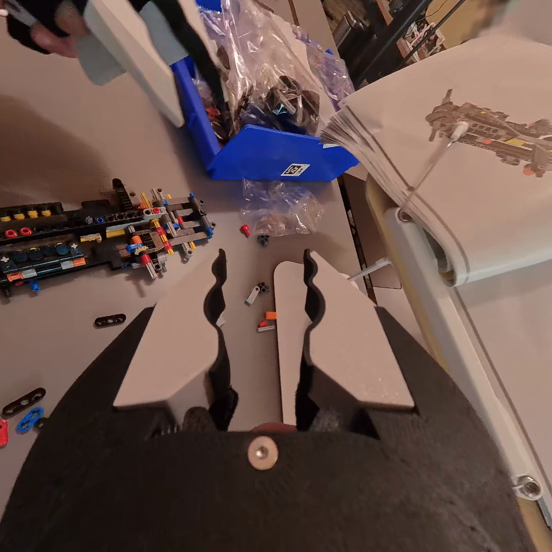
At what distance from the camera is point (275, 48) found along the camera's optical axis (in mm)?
310

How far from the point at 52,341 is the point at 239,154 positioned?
26.0cm

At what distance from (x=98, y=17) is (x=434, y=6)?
254.2cm

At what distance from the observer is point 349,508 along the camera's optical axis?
0.04m

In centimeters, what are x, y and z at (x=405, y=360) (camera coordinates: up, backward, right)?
(-2.4, -7.5, 3.7)

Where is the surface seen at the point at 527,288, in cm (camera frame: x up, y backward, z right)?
(-0.9, -19.0, 17.8)

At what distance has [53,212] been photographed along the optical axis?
7.83 inches

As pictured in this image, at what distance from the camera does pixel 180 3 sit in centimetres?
16.9

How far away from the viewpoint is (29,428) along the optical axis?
0.17 metres

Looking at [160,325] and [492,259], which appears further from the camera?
[492,259]

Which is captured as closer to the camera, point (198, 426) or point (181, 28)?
point (198, 426)

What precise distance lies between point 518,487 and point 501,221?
16.7 centimetres

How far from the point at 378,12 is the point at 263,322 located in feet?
9.88

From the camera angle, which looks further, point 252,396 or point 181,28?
point 252,396

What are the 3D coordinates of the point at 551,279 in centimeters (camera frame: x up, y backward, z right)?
(-0.3, -18.9, 19.3)

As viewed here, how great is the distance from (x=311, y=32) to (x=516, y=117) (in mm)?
786

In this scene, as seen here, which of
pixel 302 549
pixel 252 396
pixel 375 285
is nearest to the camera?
pixel 302 549

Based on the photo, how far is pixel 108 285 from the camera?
0.745 ft

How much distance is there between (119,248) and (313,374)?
233mm

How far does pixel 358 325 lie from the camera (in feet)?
0.28

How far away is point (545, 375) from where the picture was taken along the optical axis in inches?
7.05

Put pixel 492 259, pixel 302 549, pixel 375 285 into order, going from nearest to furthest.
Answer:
1. pixel 302 549
2. pixel 492 259
3. pixel 375 285

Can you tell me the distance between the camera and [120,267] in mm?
232
